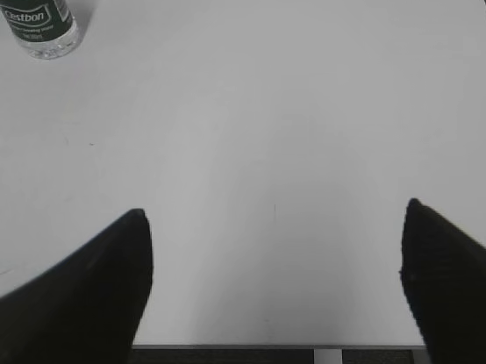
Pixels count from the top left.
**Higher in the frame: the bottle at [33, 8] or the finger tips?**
The bottle at [33, 8].

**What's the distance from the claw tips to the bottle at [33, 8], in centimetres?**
~37.6 cm.

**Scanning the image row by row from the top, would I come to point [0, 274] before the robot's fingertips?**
No.

